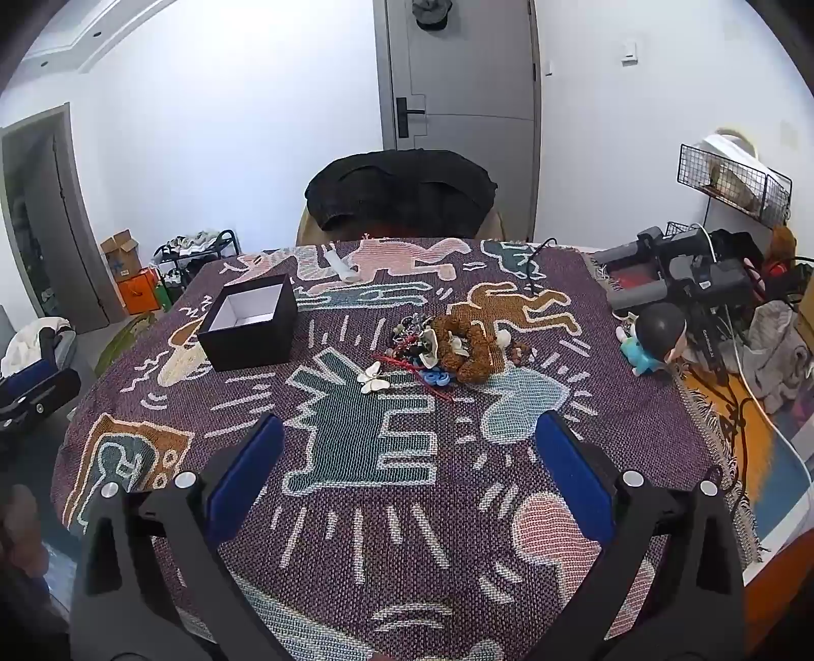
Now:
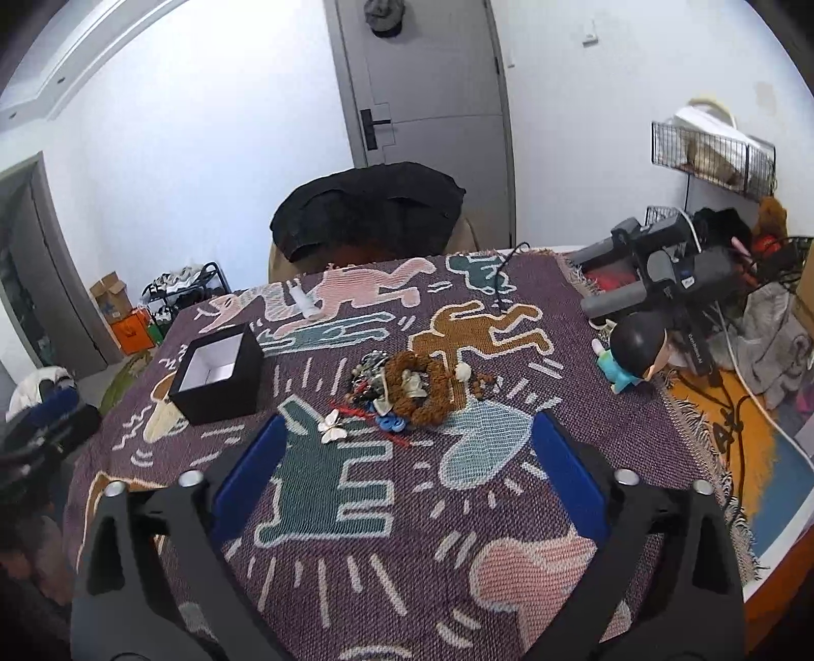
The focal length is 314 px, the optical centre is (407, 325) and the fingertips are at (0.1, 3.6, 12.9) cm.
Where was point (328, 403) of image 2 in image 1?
[368, 358]
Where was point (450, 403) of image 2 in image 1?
[490, 366]
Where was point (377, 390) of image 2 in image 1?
[424, 344]
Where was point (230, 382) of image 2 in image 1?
[271, 324]
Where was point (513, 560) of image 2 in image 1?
[552, 513]
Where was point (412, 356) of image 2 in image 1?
[454, 319]
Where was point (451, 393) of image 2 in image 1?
[490, 357]
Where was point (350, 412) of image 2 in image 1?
[394, 365]
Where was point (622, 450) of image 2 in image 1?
[644, 423]
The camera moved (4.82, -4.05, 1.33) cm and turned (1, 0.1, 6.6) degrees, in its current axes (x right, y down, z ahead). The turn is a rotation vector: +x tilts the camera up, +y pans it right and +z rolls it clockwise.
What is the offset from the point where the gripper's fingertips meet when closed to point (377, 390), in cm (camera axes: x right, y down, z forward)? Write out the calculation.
Same point in image 1: (424, 344)
Lens distortion: small
With the camera's turn undone = (424, 344) rotated by (-1, -0.1, -6.6) degrees = (426, 347)
Parallax in x = 426 - 377 = 49 px
Pixels from centre = 426 - 407 = 19 px
Depth = (focal length * move right - pixels from centre * move ahead) / parallax = (314 * 4.82 - 19 * 1.33) / 49 = (1513.48 - 25.27) / 49 = 1488.21 / 49 = 30.4 cm
Right of the camera = (x - centre x) * depth / focal length = (377 - 407) * 30.4 / 314 = -2.9 cm
Down from the camera = (y - centre y) * depth / focal length = (390 - 325) * 30.4 / 314 = 6.3 cm
From the fingertips = (right, down, depth) - fingertips = (-2.9, 6.3, 30.4) - (0.1, 3.6, 12.9) = (-3.0, 2.7, 17.5) cm
Would closing now pinch that exact spot? no
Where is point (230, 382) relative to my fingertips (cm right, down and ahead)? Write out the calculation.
Same point in image 1: (271, 324)
Lens distortion: too large to triangulate
Depth ≈ 30.3 cm
Right of the camera ≈ -19.6 cm
Down from the camera ≈ 6.2 cm
From the fingertips = (right, down, depth) - fingertips = (-19.6, 6.2, 30.3) - (0.1, 3.6, 12.9) = (-19.7, 2.6, 17.4) cm
Would closing now pinch that exact spot? no
